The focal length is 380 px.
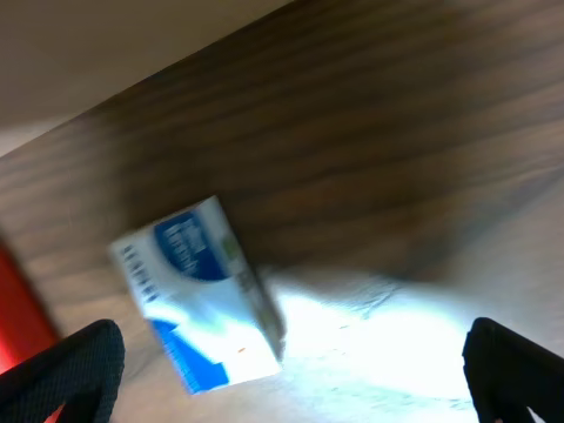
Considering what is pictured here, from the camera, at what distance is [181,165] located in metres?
0.113

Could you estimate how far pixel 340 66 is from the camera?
0.334 feet

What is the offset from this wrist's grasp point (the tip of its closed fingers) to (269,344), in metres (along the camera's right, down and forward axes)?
(-0.005, 0.003, 0.012)

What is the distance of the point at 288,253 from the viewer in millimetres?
116

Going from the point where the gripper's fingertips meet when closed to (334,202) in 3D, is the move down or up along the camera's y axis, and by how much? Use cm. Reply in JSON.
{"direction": "up", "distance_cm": 3.7}

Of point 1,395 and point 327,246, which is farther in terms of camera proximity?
point 327,246

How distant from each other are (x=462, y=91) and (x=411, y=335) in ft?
0.240

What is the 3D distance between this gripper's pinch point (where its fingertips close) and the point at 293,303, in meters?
0.025

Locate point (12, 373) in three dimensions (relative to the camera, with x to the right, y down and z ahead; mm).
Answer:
(-47, 28, 67)

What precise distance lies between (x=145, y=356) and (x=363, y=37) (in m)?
0.121

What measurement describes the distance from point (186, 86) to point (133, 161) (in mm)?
28

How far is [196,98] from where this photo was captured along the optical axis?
0.108m

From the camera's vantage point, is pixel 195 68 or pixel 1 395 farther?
pixel 195 68

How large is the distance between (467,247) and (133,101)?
0.105 meters

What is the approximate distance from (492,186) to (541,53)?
0.117 feet

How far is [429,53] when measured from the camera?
0.323 ft

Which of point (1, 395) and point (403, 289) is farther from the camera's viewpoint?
point (403, 289)

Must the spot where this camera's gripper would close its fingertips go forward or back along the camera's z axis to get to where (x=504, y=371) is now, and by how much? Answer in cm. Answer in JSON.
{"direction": "back", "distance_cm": 1.8}

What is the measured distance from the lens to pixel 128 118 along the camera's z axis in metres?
0.112

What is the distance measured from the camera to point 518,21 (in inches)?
3.71

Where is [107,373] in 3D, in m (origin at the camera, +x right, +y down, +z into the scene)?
(-0.040, 0.038, 0.089)

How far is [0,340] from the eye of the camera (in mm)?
113

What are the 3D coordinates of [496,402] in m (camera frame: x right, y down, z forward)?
(0.047, 0.041, 0.081)

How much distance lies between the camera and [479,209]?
0.106 m

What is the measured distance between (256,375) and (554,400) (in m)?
0.072
